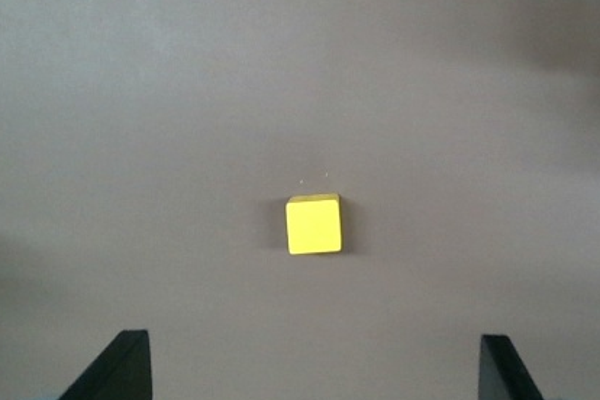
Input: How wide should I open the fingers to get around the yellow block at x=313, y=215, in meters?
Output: ~0.05m
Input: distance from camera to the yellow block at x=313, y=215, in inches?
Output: ~21in
